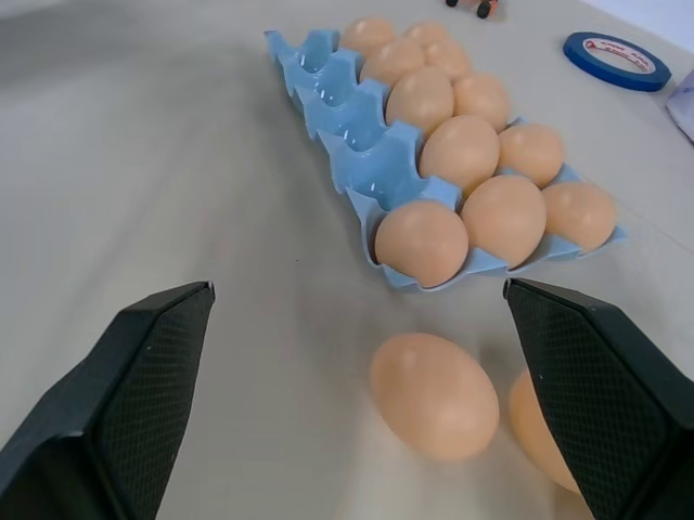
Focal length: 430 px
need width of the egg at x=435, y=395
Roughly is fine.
roughly 0.05m

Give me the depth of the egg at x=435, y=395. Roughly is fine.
roughly 0.14m

